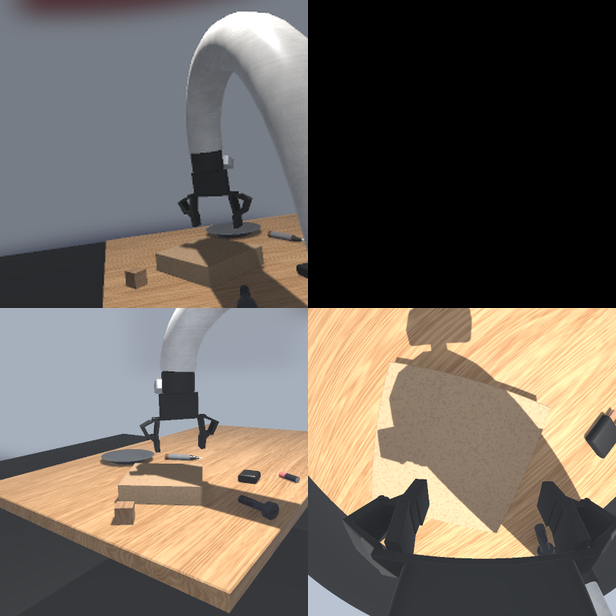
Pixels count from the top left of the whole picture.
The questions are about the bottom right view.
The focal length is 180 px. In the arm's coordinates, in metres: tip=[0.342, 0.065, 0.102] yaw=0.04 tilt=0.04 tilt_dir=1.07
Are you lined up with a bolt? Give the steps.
Bolt: at (543, 541)
Going straight down, the gripper lands at: (481, 467)
Offset right in the picture ≈ 0.106 m
Offset up in the picture ≈ -0.133 m
Picture right, in the arm's axes = (cos(yaw), sin(yaw)) = (cos(0.04), sin(0.04)) = (0.999, 0.040)
Picture up, in the arm's axes = (-sin(yaw), cos(yaw)) = (-0.040, 0.999)
Move = offset right · picture right + offset up · picture up = 0.106 · (0.999, 0.040) + (-0.133) · (-0.040, 0.999) = (0.111, -0.129) m
Target = tip + move = (0.342, 0.065) + (0.111, -0.129) = (0.453, -0.064) m
Length of the move = √(0.111² + (-0.129)²) = 0.170 m
Lined up (within 0.02 m)? 0.170 ≥ 0.02, so no
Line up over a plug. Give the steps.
Plug: at (604, 435)
Going straight down, the gripper lands at: (481, 467)
Offset right in the picture ≈ 0.165 m
Offset up in the picture ≈ 0.037 m
Picture right, in the arm's axes = (cos(yaw), sin(yaw)) = (cos(0.04), sin(0.04)) = (0.999, 0.040)
Picture up, in the arm's axes = (-sin(yaw), cos(yaw)) = (-0.040, 0.999)
Move = offset right · picture right + offset up · picture up = 0.165 · (0.999, 0.040) + 0.037 · (-0.040, 0.999) = (0.163, 0.044) m
Target = tip + move = (0.342, 0.065) + (0.163, 0.044) = (0.505, 0.109) m
Length of the move = √(0.163² + 0.044²) = 0.169 m
Lined up to begin with (within 0.02 m)? 0.169 ≥ 0.02, so no
